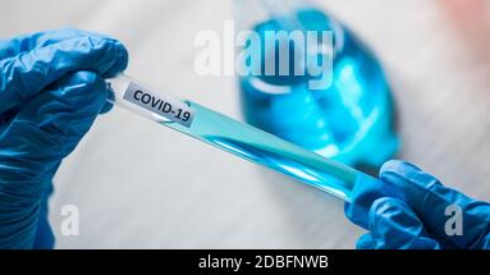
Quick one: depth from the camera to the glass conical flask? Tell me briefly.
The camera is 555 mm from the glass conical flask.
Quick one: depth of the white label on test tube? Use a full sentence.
The camera is 502 mm from the white label on test tube.
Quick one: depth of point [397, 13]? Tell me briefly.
The camera is 619 mm from point [397, 13].
